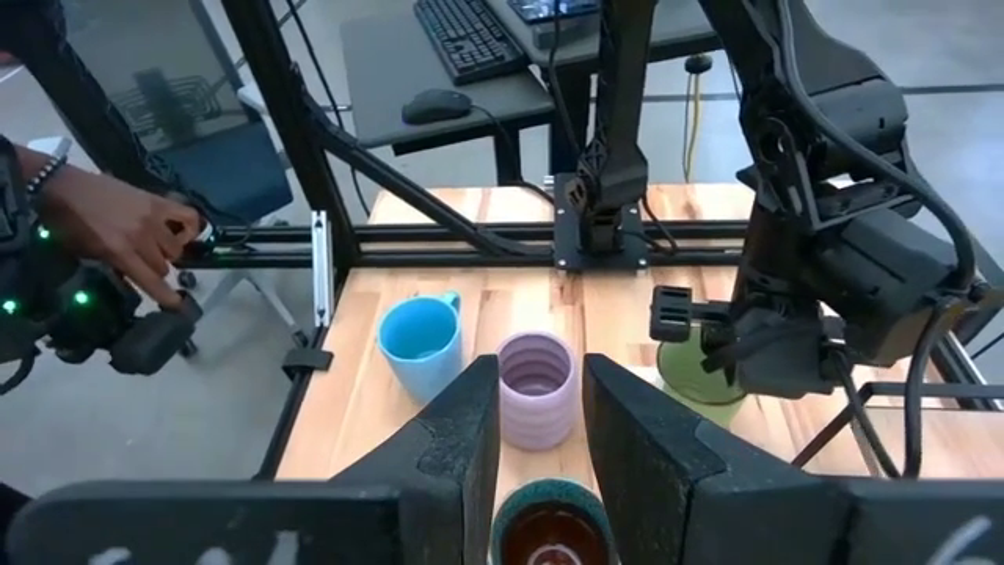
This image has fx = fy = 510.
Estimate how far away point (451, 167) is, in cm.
217.1
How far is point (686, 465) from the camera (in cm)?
6.2
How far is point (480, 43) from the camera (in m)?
1.036
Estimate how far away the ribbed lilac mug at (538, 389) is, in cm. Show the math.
Physical size ≈ 12.1 cm
Opposite edges: (536, 332), (541, 448)
Size in the image = √((541 - 536)² + (448 - 332)²) = 116 px
Distance from the camera = focal length × physical size / size in the image = 510 × 12.1 / 116 = 53.2 cm
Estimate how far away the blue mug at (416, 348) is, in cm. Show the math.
Physical size ≈ 8.6 cm
Opposite edges: (383, 351), (460, 346)
Size in the image = √((460 - 383)² + (351 - 346)²) = 77 px
Distance from the camera = focal length × physical size / size in the image = 510 × 8.6 / 77 = 57.0 cm
